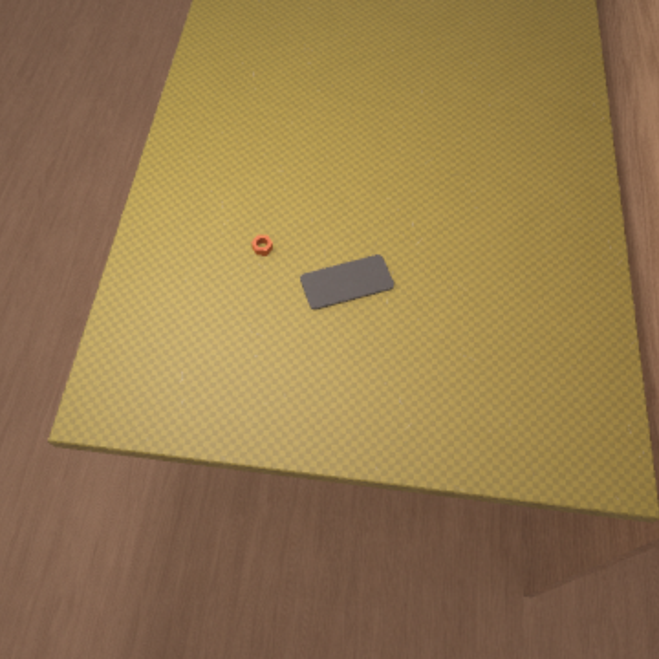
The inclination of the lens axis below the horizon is 61°.
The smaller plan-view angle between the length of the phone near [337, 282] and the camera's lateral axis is 18°.
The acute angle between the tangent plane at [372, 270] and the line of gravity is 90°.
